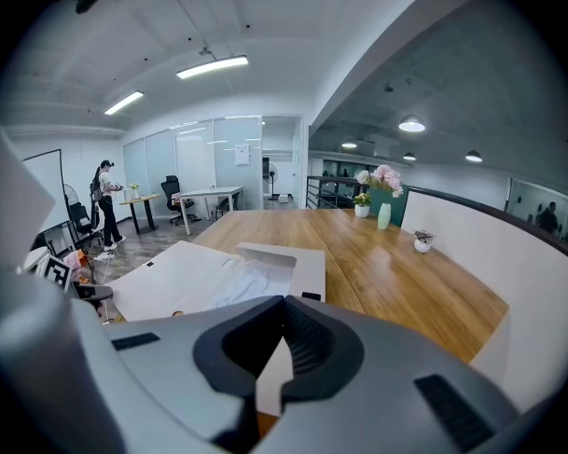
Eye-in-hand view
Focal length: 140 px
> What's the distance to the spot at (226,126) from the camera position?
about 2705 mm
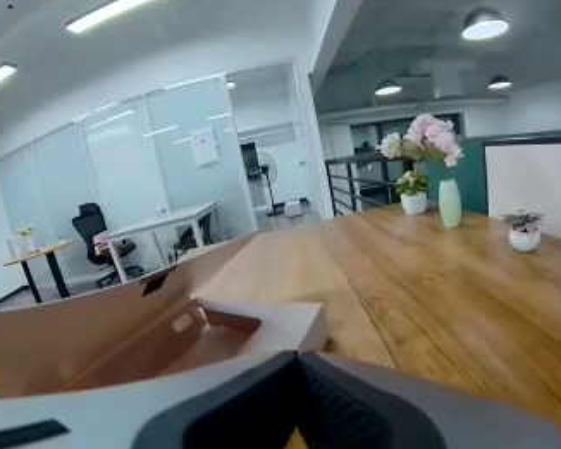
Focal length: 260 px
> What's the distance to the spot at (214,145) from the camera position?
about 3291 mm
